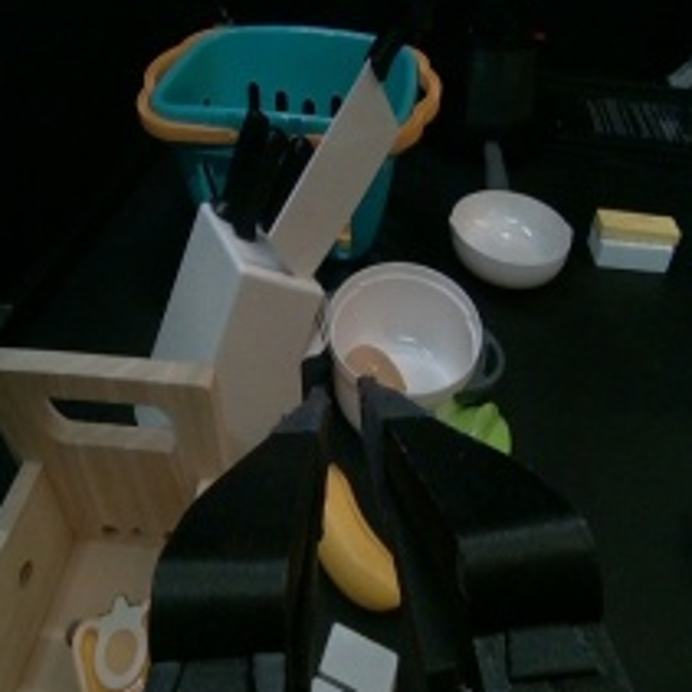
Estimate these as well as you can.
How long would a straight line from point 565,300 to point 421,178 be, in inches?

approximately 8.3 in

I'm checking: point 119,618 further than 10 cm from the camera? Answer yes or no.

yes

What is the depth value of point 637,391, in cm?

approximately 42.4 cm

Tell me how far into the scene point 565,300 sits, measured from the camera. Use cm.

approximately 49.0 cm

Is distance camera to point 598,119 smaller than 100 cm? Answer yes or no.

yes

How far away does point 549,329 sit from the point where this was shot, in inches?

approximately 18.4 in

